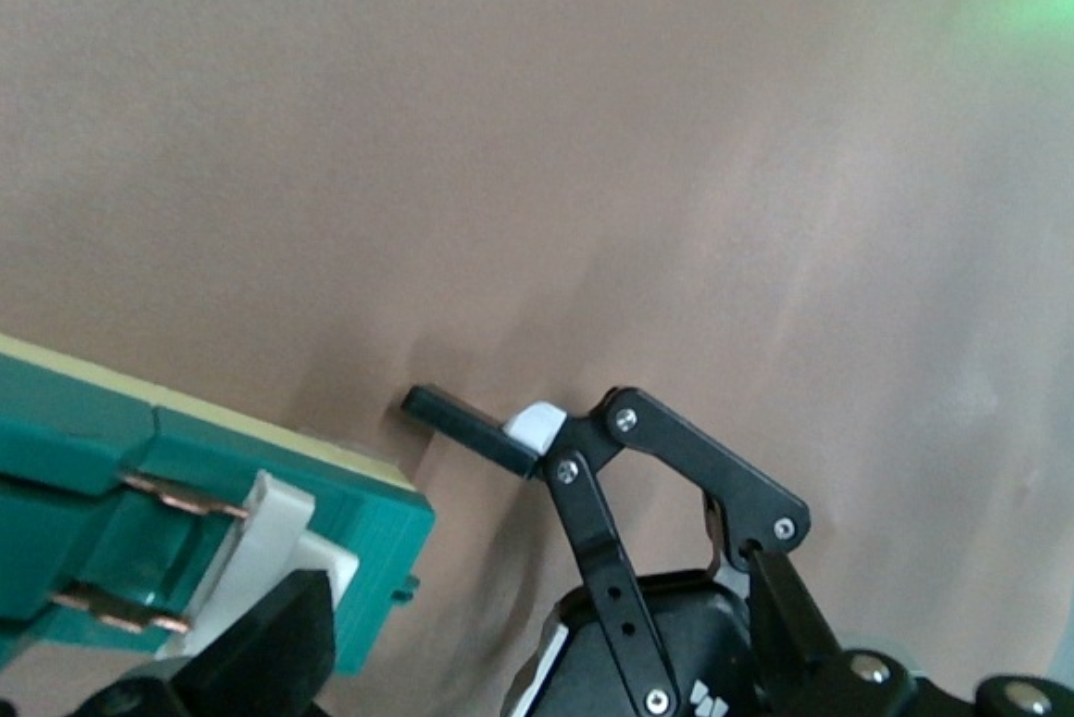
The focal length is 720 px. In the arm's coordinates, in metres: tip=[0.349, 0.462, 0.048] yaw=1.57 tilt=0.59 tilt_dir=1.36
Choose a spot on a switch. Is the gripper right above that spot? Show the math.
Switch: at (195, 497)
Going straight down, the gripper lands at: (446, 475)
Error right in the image ≈ -0.065 m
Error up in the image ≈ 0.032 m (as if seen from straight overhead; perspective puts the point's pixel below the landing spot)
Image right, in the arm's axes = (cos(yaw), sin(yaw)) = (cos(1.57), sin(1.57)) = (0.001, 1.000)
Image up, in the arm's axes = (-sin(yaw), cos(yaw)) = (-1.000, 0.001)
Move = error right · image right + error up · image up = -0.065 · (0.001, 1.000) + 0.032 · (-1.000, 0.001) = (-0.032, -0.065) m
Target = tip + move = (0.349, 0.462) + (-0.032, -0.065) = (0.317, 0.397) m
Length of the move = √((-0.032)² + (-0.065)²) = 0.072 m
Lined up (within 0.02 m)? 0.072 ≥ 0.02, so no
